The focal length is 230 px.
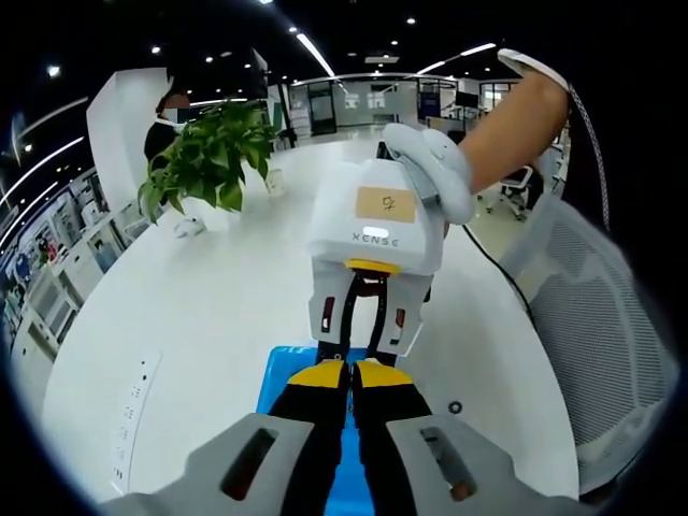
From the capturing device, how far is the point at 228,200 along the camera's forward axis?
456 millimetres

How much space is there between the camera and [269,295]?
348mm

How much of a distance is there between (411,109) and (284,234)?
6.236 meters

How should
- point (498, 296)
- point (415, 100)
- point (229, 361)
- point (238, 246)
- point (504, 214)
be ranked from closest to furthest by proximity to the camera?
point (229, 361), point (498, 296), point (238, 246), point (504, 214), point (415, 100)

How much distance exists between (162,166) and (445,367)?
29.80 inches

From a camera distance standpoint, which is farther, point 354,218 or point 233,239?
point 233,239

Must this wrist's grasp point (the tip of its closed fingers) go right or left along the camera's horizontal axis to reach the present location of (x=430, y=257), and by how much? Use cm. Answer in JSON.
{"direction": "right", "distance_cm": 3.6}

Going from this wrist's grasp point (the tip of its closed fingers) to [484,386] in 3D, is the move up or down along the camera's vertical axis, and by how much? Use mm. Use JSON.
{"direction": "down", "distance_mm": 85}

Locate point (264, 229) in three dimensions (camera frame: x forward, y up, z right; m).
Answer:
(0.524, 0.073, -0.203)

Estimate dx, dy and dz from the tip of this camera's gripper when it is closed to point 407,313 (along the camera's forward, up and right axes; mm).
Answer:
(36, 21, 38)

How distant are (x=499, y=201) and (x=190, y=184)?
271.3 centimetres

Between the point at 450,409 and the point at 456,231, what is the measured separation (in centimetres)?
35.4

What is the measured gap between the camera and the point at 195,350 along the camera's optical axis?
0.859 ft

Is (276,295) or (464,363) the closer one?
(464,363)

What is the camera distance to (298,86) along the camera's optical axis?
4739 millimetres

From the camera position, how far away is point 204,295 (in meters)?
0.358

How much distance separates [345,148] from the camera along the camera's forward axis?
1.232 meters

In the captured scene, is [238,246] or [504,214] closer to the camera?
[238,246]

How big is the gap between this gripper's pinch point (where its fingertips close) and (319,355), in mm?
53

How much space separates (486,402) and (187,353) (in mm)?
402

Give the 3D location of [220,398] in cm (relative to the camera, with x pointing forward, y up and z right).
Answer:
(20.8, -17.0, -15.6)

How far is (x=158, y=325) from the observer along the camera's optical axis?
29.9 centimetres

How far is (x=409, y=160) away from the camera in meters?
0.105

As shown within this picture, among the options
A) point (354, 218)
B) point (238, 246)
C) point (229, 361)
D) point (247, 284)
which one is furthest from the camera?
point (238, 246)

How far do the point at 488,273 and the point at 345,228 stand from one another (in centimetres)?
33.6

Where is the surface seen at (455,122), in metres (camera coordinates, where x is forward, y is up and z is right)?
(3.707, 2.853, 2.217)

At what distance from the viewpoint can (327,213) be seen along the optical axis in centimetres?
10.0
